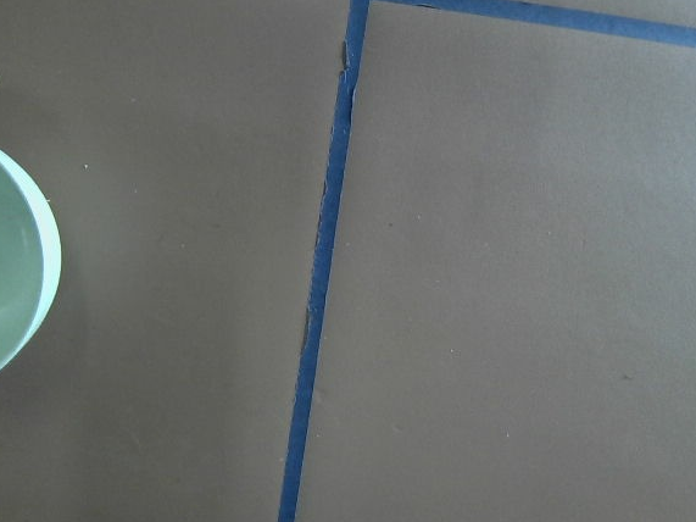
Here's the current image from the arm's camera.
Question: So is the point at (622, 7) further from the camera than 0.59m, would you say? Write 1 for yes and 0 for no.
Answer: 0

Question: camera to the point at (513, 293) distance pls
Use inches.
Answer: About 12.6in.

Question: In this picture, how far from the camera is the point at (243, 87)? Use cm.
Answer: Its depth is about 30.2cm.

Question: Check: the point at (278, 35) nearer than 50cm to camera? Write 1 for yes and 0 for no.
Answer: 1

